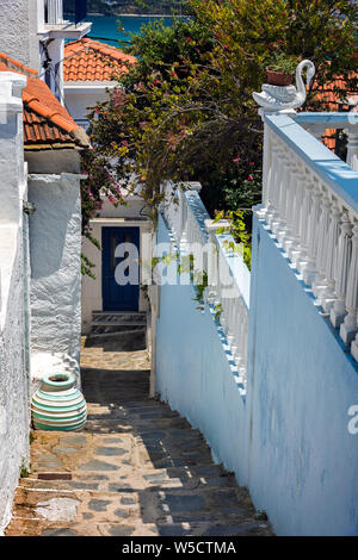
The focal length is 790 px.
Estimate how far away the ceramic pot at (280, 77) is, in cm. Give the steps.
Opposite edges: (266, 76), (291, 80)
True span ≈ 20.3 cm
Span in pixels = √((291 − 266)² + (80 − 76)²) = 25 px
Depth = focal length × true span ÷ span in pixels = 790 × 20.3 ÷ 25 = 641.5 cm
